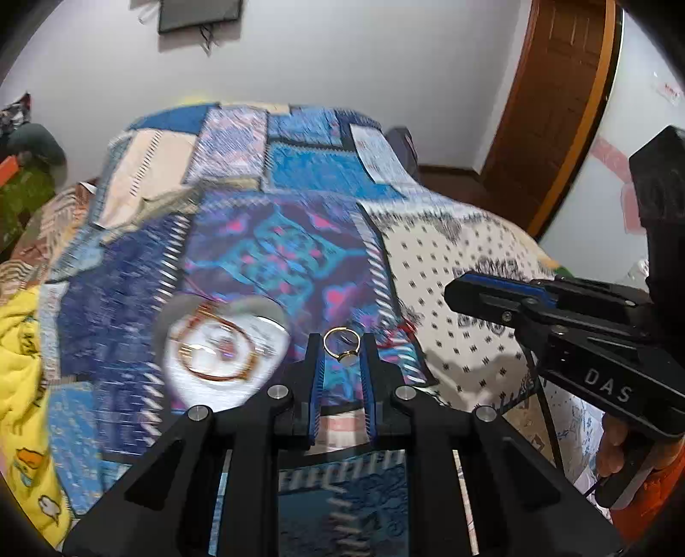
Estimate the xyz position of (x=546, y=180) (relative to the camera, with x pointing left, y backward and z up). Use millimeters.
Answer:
(-1339, -1272, 635)

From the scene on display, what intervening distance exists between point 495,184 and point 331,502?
220.0 cm

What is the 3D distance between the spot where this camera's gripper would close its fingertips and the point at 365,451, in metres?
0.08

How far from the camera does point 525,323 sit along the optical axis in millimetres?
74

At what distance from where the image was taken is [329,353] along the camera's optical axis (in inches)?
7.58

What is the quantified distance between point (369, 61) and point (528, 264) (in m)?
1.41

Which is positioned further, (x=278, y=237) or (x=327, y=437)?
(x=278, y=237)

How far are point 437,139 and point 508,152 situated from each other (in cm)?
57.4

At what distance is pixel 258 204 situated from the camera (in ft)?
0.90

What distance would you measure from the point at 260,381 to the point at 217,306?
6.9 cm

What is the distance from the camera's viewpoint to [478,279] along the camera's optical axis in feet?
0.38

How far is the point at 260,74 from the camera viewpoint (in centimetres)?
96.1

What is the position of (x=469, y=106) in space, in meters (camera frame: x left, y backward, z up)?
(-0.909, -1.444, 1.225)

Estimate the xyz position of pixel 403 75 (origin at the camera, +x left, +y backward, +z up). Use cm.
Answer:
(-35.2, -118.2, 117.3)

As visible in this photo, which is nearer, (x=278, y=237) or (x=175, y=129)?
(x=278, y=237)

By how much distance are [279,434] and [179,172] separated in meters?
0.54

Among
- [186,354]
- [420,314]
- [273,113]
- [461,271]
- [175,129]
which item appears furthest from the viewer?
[273,113]

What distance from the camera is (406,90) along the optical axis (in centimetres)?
126.4

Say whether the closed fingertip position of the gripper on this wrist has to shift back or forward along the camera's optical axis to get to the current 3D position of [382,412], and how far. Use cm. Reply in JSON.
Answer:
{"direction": "back", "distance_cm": 5.7}

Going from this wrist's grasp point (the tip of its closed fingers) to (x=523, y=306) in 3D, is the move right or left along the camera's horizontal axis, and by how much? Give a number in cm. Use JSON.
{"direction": "right", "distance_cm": 6.7}

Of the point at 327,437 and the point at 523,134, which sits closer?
the point at 327,437

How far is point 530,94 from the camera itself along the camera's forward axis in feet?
3.80

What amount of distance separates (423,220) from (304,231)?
153 millimetres

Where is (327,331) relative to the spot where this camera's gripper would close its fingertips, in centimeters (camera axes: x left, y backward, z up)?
(1.3, -7.6, -1.0)

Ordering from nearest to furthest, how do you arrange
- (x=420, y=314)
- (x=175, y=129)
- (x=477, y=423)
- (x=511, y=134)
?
(x=477, y=423) < (x=420, y=314) < (x=175, y=129) < (x=511, y=134)

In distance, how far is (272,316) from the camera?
0.17 metres

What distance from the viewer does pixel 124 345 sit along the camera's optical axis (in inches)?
5.88
